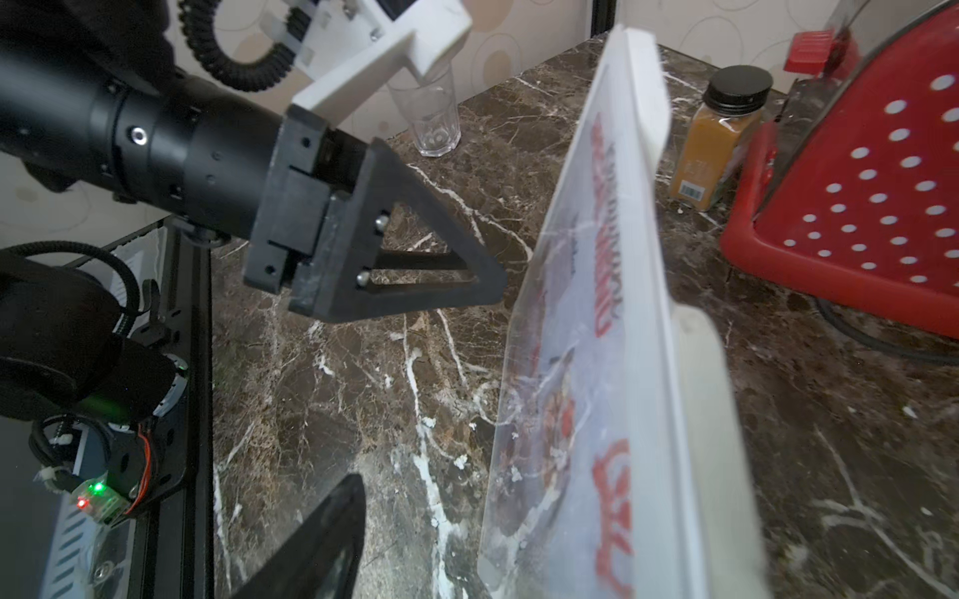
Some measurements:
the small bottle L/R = right
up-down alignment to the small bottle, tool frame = up: 0.083 m
